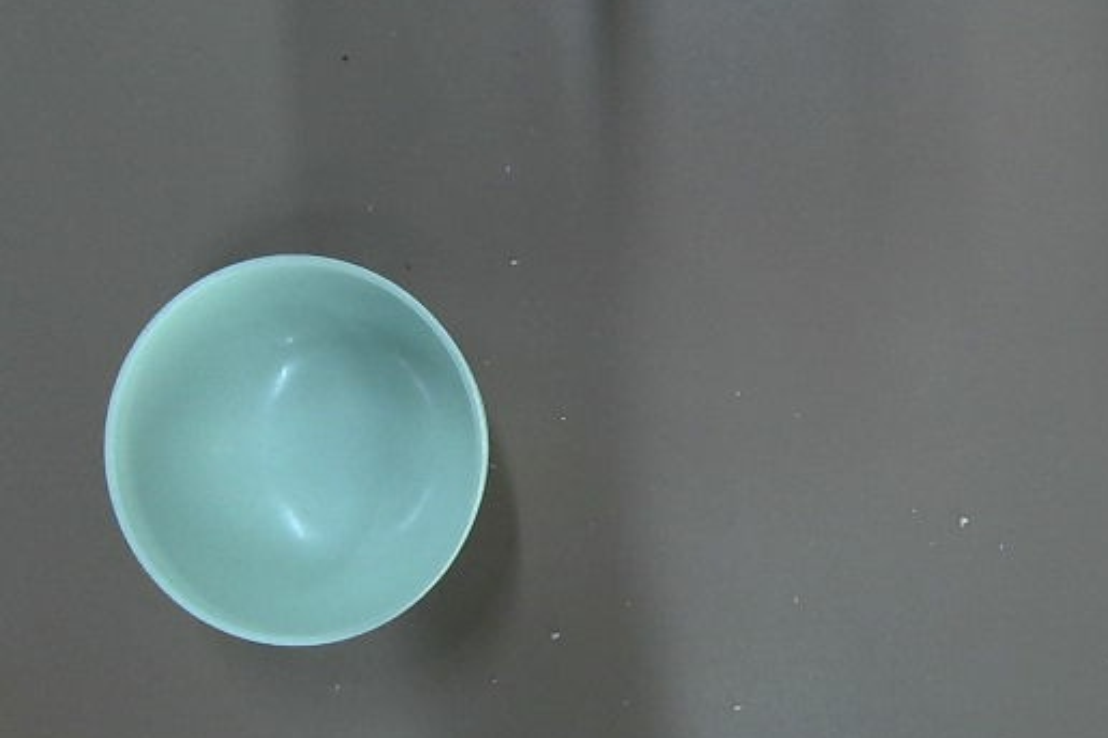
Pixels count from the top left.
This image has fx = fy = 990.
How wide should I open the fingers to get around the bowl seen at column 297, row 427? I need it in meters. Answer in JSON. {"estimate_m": 0.133}
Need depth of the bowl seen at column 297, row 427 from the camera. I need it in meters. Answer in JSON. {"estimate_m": 0.393}
